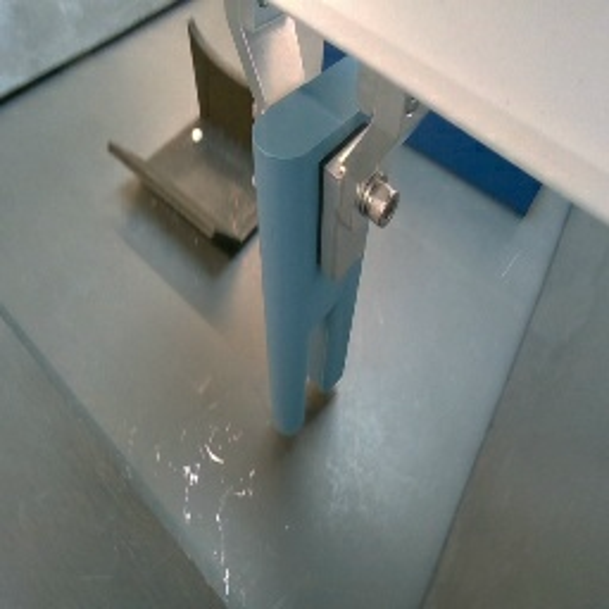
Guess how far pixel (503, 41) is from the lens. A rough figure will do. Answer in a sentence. Pixel (503, 41) sits about 7 centimeters away.
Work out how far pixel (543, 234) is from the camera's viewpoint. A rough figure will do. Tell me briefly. Roughly 33 centimeters.
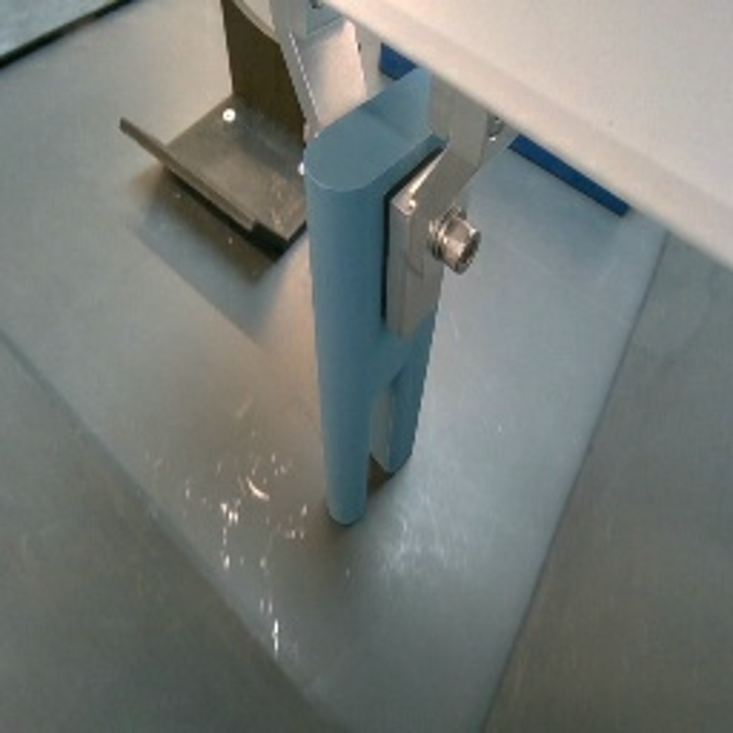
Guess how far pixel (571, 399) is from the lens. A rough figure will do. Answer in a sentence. Pixel (571, 399) sits about 26 centimeters away.
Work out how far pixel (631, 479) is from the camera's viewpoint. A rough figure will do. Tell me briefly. Roughly 21 centimeters.
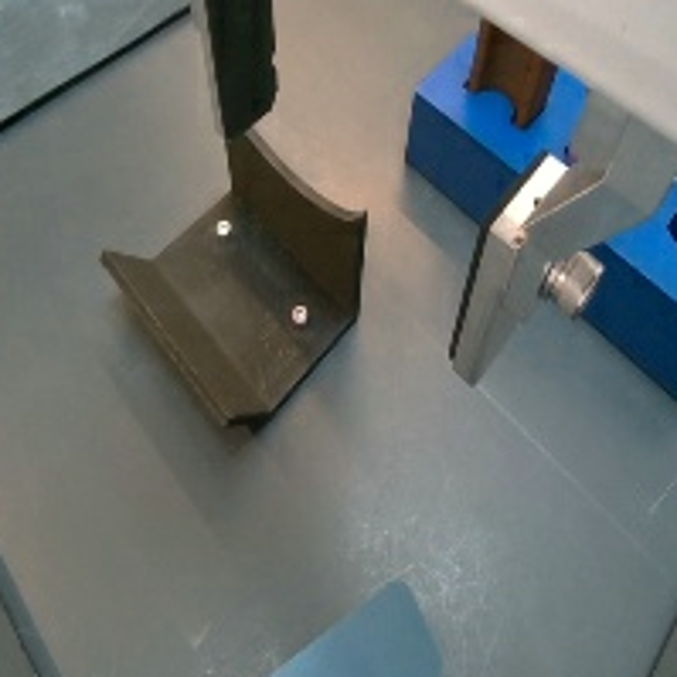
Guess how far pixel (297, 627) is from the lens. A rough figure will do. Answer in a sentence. Pixel (297, 627) sits about 27 centimeters away.
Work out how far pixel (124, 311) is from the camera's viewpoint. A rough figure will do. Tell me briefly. Roughly 34 centimeters.
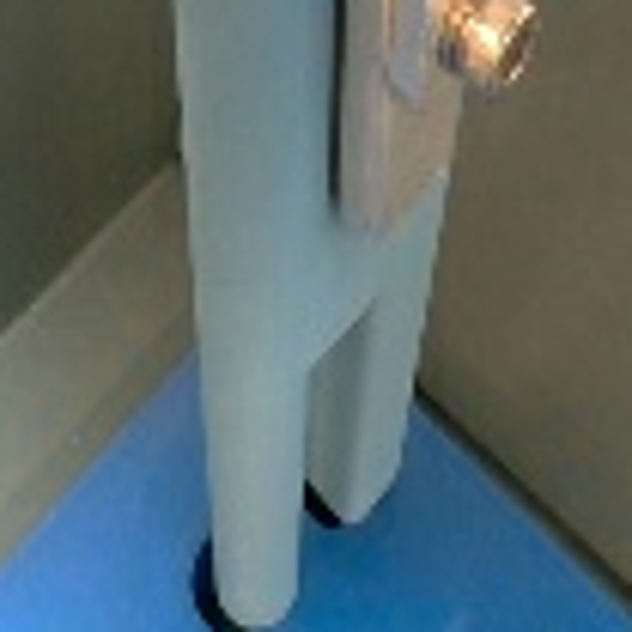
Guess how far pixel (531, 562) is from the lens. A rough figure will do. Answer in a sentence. Pixel (531, 562) sits about 24 centimeters away.
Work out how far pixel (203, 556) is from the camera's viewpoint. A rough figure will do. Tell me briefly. Roughly 24 centimeters.
